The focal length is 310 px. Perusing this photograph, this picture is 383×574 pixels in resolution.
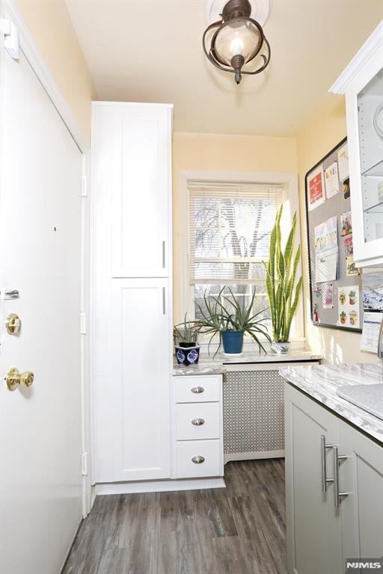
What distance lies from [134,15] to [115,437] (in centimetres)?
234

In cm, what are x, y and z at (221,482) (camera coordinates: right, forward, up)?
(20, 207, -129)

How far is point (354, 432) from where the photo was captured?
0.91 metres

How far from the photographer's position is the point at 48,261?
1.33 metres

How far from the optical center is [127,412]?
6.48ft

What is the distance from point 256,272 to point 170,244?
1011mm

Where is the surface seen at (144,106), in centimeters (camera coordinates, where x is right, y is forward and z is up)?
(-31, 205, 118)

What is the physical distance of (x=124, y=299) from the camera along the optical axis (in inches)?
79.0

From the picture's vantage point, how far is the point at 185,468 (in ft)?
6.55

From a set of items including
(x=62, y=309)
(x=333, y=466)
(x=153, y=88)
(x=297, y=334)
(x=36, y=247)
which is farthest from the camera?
(x=297, y=334)

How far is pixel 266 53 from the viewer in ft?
5.88

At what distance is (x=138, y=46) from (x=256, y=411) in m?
2.49

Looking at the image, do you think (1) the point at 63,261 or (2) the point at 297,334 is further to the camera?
(2) the point at 297,334

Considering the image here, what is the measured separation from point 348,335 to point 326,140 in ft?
4.58

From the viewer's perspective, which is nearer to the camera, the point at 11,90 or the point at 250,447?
the point at 11,90

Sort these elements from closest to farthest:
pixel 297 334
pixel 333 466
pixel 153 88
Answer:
pixel 333 466 < pixel 153 88 < pixel 297 334

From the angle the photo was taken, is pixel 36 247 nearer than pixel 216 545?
Yes

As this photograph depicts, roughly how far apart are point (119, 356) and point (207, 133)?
1974mm

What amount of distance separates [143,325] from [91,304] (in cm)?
35

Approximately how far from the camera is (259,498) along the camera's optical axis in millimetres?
1937

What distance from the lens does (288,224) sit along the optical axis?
8.98 ft

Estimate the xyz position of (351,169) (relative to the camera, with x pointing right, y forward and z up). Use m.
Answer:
(0.72, 1.41, 0.53)

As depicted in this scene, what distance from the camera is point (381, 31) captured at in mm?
1129
